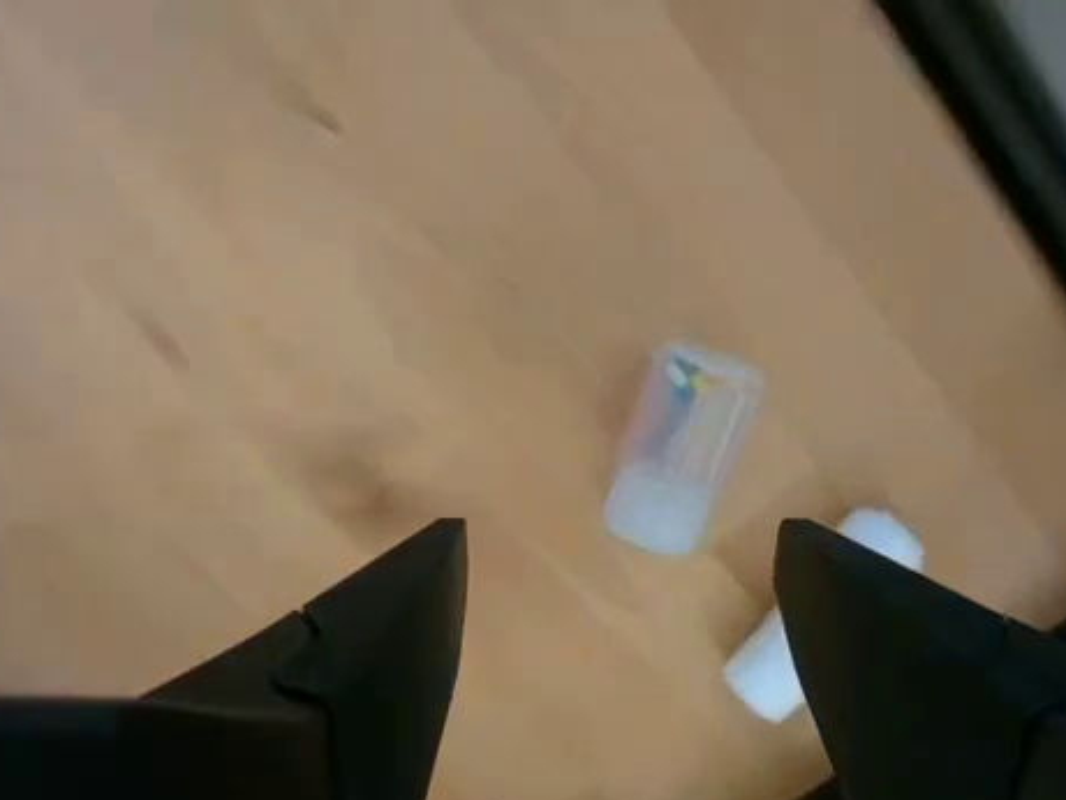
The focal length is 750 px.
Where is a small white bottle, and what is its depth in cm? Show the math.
Position in the image: (699, 394)
Opposite edges: (645, 548), (715, 353)
Apparent size = sqrt((715 - 645)^2 + (548 - 353)^2) = 207 px
Actual size ≈ 6.8 cm
Distance = focal length * actual size / apparent size = 750 * 6.8 / 207 = 24.6 cm
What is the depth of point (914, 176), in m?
0.234
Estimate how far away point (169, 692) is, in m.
0.062
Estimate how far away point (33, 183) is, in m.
0.229
